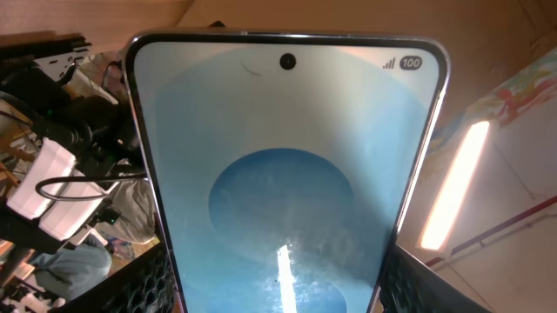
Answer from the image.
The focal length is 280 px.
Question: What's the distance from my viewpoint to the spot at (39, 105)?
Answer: 37.7 cm

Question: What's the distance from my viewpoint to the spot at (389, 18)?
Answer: 74.8 cm

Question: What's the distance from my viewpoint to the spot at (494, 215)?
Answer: 191.9 cm

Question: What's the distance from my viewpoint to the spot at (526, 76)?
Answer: 207.6 cm

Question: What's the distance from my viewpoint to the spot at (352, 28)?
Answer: 76.8 cm

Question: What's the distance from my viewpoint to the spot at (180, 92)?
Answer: 6.1 cm

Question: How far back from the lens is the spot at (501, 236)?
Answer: 186.1 cm

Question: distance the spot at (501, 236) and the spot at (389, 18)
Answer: 186.4 cm

